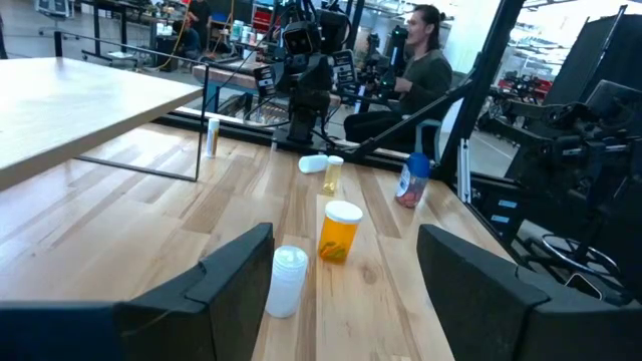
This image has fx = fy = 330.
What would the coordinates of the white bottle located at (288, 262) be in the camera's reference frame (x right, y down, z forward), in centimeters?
(-3.1, 7.0, 29.0)
